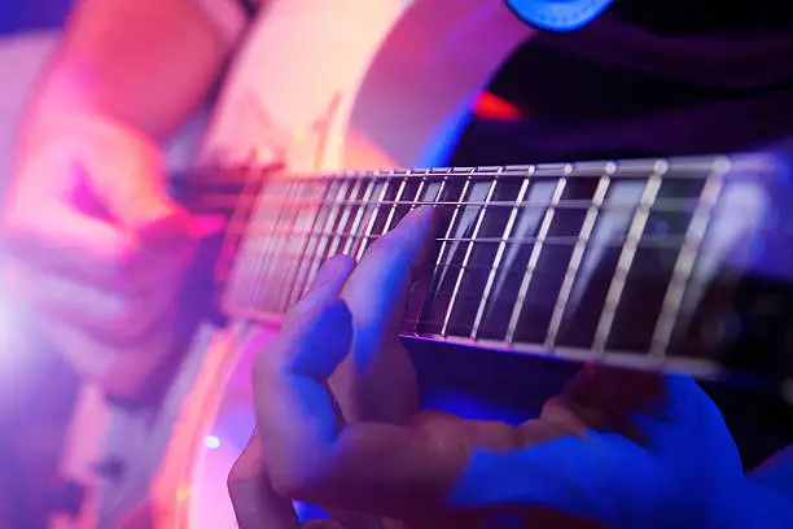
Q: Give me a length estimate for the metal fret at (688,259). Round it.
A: It's about 5 cm long.
